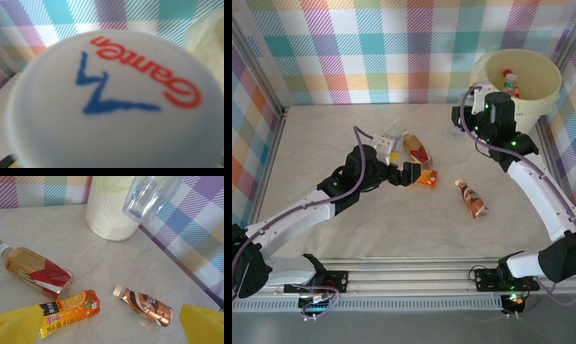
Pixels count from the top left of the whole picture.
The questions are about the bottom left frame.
**gripper to the red-label bottle located at (39, 272): go left or go right?**
That's left.

**Required end-effector translation to the bin located at (112, 215)?**
The fingertips need to go 0.3 inches right, 0.3 inches up and 16.0 inches forward.

**you're the gripper. is the orange-label bottle located at (68, 310) less than 4 inches from your fingertips? Write 1 for yes and 0 for no.**
0

**Do I correct left or right to get aligned with the brown bottle located at (147, 307)?**
Right, that's it.

**Along the gripper's forward direction, how far do the fingertips have left to the brown bottle located at (147, 307)?**
Estimated 7.6 inches.

